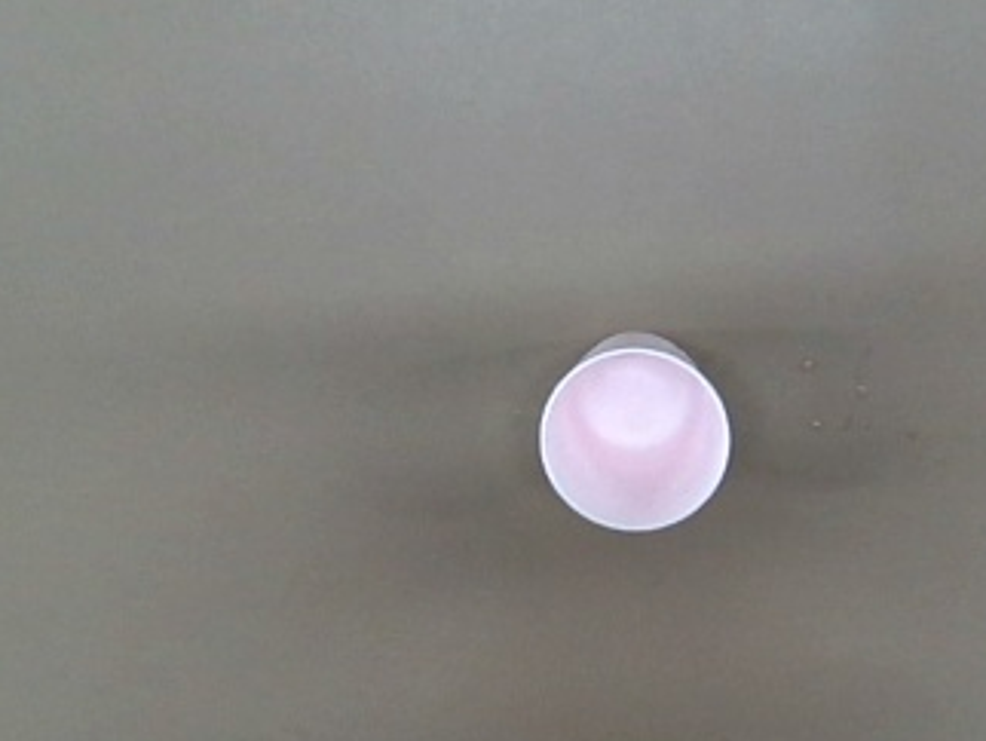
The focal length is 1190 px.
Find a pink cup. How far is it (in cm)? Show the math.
Pixel: (635, 424)
Opposite edges: (569, 505), (699, 375)
Apparent size = √((699 − 569)² + (505 − 375)²) = 184 px
Real size ≈ 8.0 cm
Distance from the camera = focal length × real size / apparent size = 1190 × 8.0 / 184 = 51.7 cm
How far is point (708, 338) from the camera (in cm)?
55.1
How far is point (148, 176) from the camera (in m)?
0.539
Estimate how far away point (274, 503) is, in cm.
57.7
